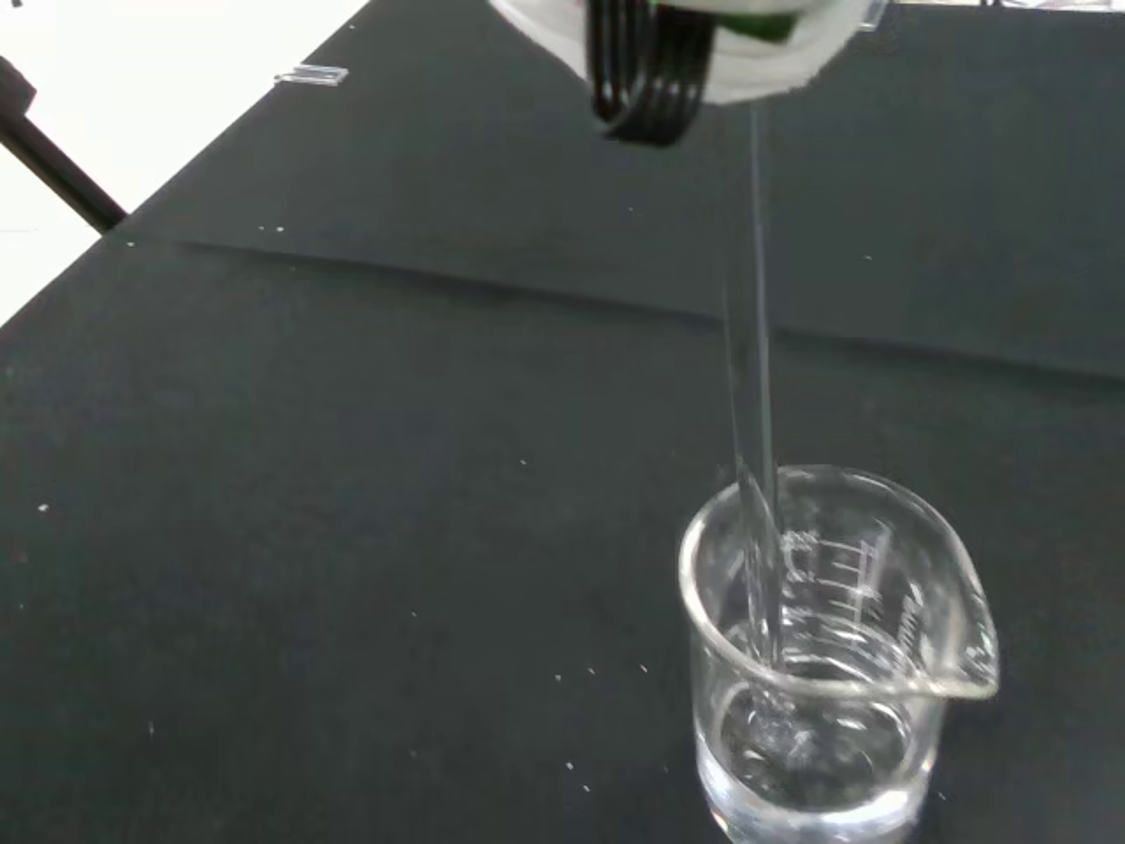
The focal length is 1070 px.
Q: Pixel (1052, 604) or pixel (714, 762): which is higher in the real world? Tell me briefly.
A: Pixel (714, 762) is higher.
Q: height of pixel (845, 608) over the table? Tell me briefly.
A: It's 4.8 centimeters up.
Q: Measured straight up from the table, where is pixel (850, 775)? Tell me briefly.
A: It's 4.0 centimeters up.
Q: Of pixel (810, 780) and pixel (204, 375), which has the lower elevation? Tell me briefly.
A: Pixel (204, 375) is lower.
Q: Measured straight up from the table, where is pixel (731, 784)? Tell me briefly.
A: Its height is 3.3 centimeters.
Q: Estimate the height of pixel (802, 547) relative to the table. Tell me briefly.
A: It's 7.0 centimeters up.
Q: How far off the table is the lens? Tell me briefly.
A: The camera is at 30.3 centimeters.
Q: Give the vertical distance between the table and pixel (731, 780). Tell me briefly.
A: Its height is 3.6 centimeters.
